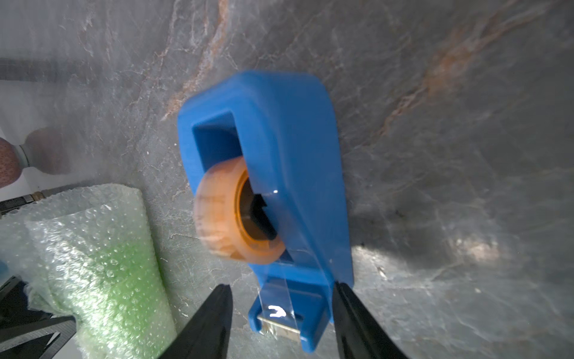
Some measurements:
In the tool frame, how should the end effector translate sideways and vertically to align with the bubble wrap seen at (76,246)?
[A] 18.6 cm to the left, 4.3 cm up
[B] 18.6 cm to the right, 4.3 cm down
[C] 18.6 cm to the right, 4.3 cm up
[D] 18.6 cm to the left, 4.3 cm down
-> D
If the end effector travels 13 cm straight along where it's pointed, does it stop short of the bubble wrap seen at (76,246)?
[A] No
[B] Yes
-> A
